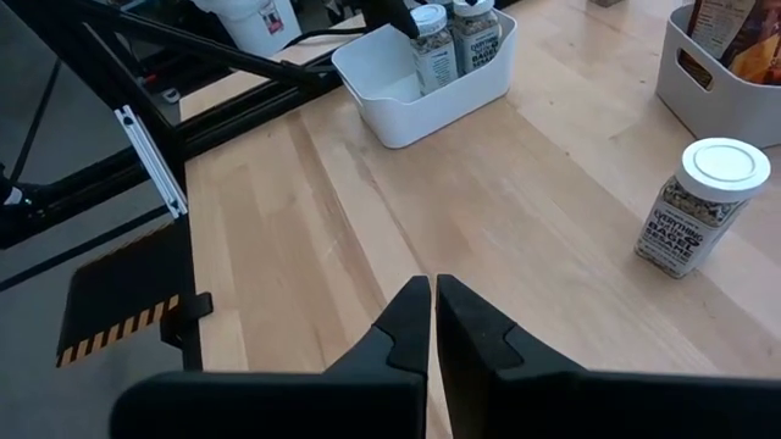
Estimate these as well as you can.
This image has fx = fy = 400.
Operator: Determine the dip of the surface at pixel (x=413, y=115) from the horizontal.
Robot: 88 degrees.
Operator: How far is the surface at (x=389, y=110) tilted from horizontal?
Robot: 89 degrees.
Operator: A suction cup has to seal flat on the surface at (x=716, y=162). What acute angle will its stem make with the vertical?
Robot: 2 degrees.
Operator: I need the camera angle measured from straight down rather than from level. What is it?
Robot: 39 degrees.
